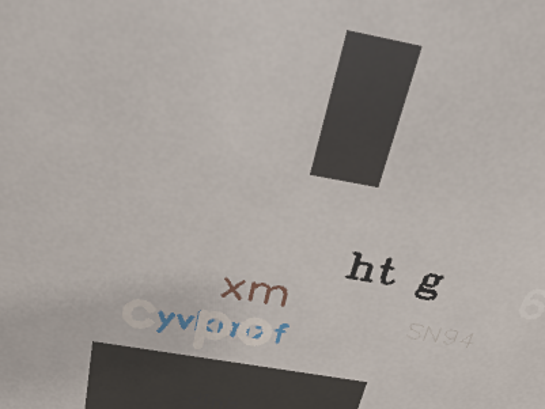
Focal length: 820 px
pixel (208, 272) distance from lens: 11.9 cm.
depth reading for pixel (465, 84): 10.3 cm.
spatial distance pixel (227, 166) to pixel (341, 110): 1.7 cm.
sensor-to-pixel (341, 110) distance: 10.6 cm.
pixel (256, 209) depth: 11.4 cm.
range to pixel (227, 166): 11.0 cm.
